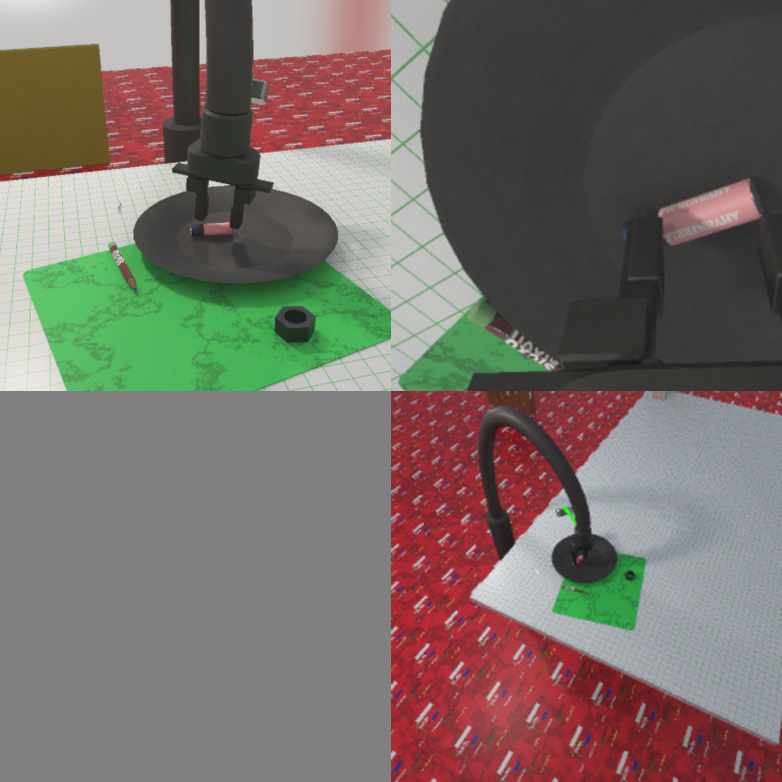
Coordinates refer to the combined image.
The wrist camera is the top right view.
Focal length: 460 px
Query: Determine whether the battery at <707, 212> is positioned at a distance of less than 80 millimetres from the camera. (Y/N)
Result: N
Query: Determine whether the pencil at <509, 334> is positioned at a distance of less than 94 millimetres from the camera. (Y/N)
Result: N
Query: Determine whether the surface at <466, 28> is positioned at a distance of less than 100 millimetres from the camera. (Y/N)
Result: N
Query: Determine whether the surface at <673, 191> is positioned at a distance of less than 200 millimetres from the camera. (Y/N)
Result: Y
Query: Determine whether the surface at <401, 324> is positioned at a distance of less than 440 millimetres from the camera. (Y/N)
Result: Y
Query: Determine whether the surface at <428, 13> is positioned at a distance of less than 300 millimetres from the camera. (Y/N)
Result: Y
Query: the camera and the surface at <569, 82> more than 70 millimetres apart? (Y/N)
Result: Y
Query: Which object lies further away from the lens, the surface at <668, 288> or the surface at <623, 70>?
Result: the surface at <668, 288>
